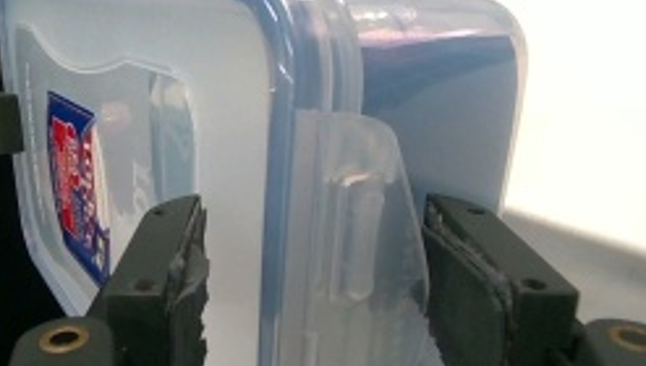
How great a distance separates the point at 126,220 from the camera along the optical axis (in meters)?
0.165

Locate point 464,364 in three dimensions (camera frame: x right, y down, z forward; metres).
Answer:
(0.021, 0.027, 0.085)

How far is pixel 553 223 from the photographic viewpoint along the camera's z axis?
41.3 cm

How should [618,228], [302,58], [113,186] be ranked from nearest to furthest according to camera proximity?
[302,58], [113,186], [618,228]

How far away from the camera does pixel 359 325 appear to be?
0.094m

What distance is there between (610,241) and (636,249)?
1.6cm

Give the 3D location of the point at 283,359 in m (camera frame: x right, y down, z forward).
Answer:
(-0.006, 0.028, 0.087)

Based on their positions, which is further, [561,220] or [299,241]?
[561,220]

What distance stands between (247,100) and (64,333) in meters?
0.043

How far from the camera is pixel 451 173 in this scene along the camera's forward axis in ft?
0.356

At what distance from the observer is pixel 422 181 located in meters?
0.102

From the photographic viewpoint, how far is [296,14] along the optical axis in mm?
78

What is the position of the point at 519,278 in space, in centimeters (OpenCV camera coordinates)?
(2.5, 1.2, 7.6)

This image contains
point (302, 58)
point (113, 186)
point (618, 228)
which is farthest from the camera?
point (618, 228)

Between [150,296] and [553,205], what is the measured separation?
0.404m

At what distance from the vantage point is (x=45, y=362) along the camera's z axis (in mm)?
58

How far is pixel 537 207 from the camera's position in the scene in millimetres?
430

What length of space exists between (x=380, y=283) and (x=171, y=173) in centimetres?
5.8

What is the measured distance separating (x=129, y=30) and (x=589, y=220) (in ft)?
1.165

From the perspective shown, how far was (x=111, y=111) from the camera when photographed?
16.3 cm

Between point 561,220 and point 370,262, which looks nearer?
point 370,262

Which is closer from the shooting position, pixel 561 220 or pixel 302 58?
pixel 302 58

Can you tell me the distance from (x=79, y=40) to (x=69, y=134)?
0.037 meters
